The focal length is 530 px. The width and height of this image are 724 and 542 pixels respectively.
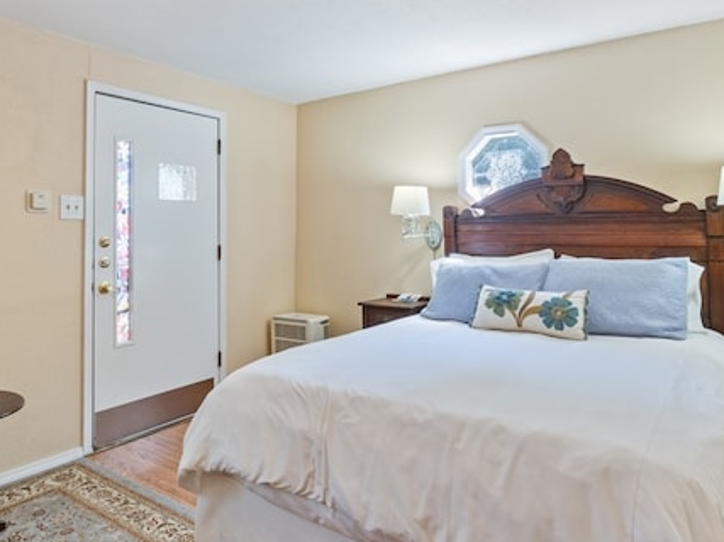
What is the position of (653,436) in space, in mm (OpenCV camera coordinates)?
(679, 386, 1250)

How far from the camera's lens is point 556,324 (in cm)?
247

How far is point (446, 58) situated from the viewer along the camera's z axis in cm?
336

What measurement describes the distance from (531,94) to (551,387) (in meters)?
2.34

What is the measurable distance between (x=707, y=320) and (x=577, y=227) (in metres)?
0.82

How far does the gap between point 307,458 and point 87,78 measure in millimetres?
2601

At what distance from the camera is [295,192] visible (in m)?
4.49

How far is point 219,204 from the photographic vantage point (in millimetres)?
3780

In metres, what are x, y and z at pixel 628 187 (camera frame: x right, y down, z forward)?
(1.50, -0.48, 3.02)

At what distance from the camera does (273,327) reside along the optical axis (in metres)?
4.25

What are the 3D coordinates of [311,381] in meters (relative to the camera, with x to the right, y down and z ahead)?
(-0.17, 0.36, 1.70)

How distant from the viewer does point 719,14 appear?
276 cm

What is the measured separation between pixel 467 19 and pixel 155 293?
2.47 m

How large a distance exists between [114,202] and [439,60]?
223 centimetres

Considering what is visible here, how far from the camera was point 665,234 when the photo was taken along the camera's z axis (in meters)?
2.93

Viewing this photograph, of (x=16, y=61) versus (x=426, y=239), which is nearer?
(x=16, y=61)

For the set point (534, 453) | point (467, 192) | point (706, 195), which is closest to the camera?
point (534, 453)

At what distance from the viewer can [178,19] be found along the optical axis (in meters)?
2.69

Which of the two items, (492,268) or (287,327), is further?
(287,327)

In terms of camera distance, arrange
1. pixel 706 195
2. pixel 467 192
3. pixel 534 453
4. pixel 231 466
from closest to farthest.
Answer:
pixel 534 453 → pixel 231 466 → pixel 706 195 → pixel 467 192

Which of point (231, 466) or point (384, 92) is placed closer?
point (231, 466)

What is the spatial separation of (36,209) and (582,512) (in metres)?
2.88

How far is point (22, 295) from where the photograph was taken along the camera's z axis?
2731mm
